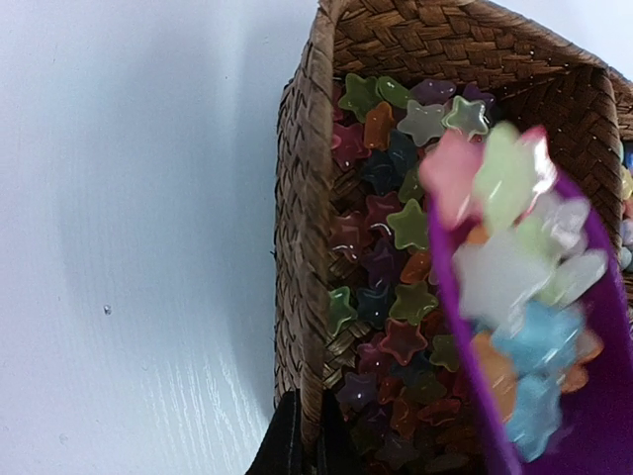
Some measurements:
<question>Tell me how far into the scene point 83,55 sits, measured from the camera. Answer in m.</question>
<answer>0.120 m or so.</answer>
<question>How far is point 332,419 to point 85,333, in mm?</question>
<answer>It's about 119 mm.</answer>
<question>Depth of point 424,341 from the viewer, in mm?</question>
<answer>Its depth is about 131 mm.</answer>
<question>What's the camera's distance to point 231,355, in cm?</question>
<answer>Its depth is about 13.8 cm.</answer>
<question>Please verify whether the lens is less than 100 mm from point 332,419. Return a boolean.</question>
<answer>true</answer>
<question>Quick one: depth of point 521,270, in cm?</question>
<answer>About 8.9 cm.</answer>
